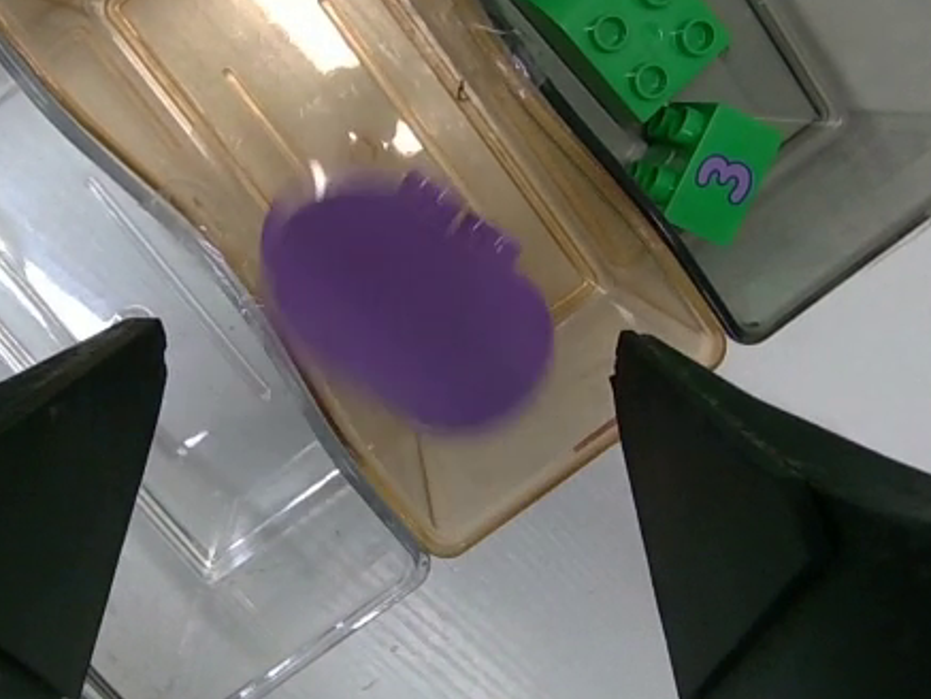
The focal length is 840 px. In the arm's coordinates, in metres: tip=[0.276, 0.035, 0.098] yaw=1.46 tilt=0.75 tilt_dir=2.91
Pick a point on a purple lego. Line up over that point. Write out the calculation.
Purple lego: pixel (407, 299)
Going straight down, the gripper lands at: (371, 297)
Gap right in the image ≈ 0.009 m
Gap up in the image ≈ 0.000 m
Image right, in the arm's axes = (cos(yaw), sin(yaw)) = (cos(1.46), sin(1.46)) = (0.111, 0.994)
Image up, in the arm's axes = (-sin(yaw), cos(yaw)) = (-0.994, 0.111)
Move = gap right × image right + gap up × image up = 0.009 × (0.111, 0.994) + 0.000 × (-0.994, 0.111) = (0.001, 0.009) m
Goal = tip + move = (0.276, 0.035) + (0.001, 0.009) = (0.277, 0.044) m
Length of the move = √(0.001² + 0.009²) = 0.009 m
Lined up before the move (within 0.02 m)? 0.009 < 0.02, so yes
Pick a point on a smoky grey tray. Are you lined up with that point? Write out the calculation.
Smoky grey tray: pixel (929, 52)
Going straight down, the gripper lands at: (371, 297)
Gap right in the image ≈ 0.126 m
Gap up in the image ≈ 0.057 m
Image right, in the arm's axes = (cos(yaw), sin(yaw)) = (cos(1.46), sin(1.46)) = (0.111, 0.994)
Image up, in the arm's axes = (-sin(yaw), cos(yaw)) = (-0.994, 0.111)
Move = gap right × image right + gap up × image up = 0.126 × (0.111, 0.994) + 0.057 × (-0.994, 0.111) = (-0.043, 0.132) m
Goal = tip + move = (0.276, 0.035) + (-0.043, 0.132) = (0.233, 0.167) m
Length of the move = √((-0.043)² + 0.132²) = 0.139 m
Lined up (within 0.02 m)? 0.139 ≥ 0.02, so no
